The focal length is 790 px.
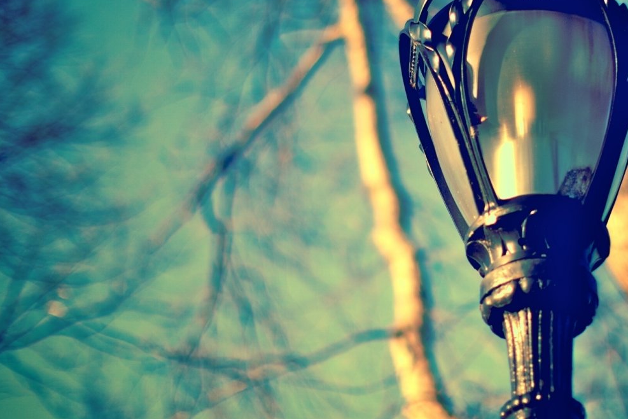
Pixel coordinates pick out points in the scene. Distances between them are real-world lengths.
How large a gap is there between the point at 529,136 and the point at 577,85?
16 cm

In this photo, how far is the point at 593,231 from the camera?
4.94ft

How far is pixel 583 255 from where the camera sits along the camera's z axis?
1.51 metres

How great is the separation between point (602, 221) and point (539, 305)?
0.22 m

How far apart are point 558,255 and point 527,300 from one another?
0.11 metres

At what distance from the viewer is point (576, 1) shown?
1.65m

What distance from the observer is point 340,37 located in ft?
19.0

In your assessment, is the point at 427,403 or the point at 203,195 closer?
the point at 427,403

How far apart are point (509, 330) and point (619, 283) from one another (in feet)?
5.22

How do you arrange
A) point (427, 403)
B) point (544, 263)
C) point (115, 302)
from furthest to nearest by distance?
point (115, 302) → point (427, 403) → point (544, 263)

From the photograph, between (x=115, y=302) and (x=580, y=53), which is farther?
(x=115, y=302)

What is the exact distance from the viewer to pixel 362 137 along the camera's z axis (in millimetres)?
4496

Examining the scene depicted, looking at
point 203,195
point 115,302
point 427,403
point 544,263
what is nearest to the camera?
point 544,263

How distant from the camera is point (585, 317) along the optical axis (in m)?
1.53

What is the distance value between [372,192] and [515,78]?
9.02 feet

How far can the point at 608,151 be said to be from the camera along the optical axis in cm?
151

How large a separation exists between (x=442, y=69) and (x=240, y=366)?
9.23 ft

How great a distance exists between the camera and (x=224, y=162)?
5.33 m

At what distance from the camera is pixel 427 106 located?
174cm

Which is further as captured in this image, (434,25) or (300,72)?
(300,72)

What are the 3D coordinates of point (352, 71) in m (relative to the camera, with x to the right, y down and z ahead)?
(0.24, -0.85, 4.81)

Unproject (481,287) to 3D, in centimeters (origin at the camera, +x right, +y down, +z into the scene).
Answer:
(35, 16, 161)

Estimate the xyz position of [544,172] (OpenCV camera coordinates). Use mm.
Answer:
(458, -74, 1520)
